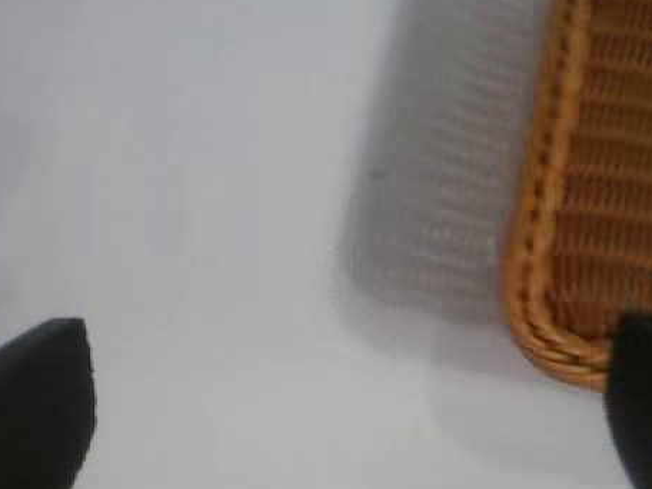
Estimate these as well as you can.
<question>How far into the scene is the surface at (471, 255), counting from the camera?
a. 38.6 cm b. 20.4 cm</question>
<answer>a.</answer>
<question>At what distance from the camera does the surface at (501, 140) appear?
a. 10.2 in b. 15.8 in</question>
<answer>b.</answer>
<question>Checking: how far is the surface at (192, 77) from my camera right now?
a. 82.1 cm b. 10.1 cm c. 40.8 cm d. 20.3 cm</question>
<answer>c.</answer>
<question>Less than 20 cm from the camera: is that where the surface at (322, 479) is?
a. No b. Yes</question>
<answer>a.</answer>
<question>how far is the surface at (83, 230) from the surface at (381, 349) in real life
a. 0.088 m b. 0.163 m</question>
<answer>b.</answer>
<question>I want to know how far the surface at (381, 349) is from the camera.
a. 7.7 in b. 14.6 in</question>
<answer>b.</answer>
